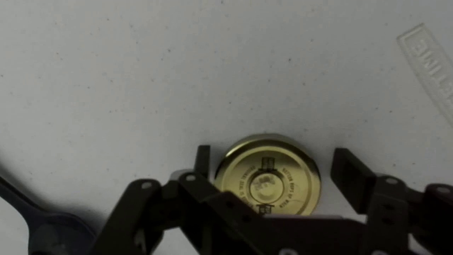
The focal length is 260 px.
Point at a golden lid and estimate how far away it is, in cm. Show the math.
Location: (268, 173)
Endpoints: (229, 149), (317, 201)
Size in the image = √((317 − 229)² + (201 − 149)²) = 102 px
Real size ≈ 6.4 cm
Distance = focal length × real size / size in the image = 260 × 6.4 / 102 = 16.3 cm
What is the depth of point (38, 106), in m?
0.16
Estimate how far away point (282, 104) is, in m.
0.16
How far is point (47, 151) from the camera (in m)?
0.17
